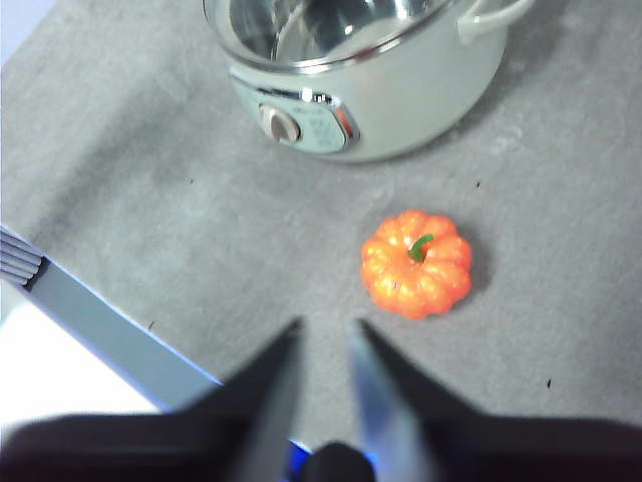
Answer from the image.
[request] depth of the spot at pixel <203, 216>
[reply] 47.7 centimeters
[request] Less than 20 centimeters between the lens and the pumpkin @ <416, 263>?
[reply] no
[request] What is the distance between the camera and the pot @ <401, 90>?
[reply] 33.3 centimeters
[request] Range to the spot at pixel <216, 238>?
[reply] 46.0 centimeters
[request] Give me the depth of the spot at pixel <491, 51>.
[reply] 36.0 centimeters
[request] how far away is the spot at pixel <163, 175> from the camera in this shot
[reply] 52.0 centimeters
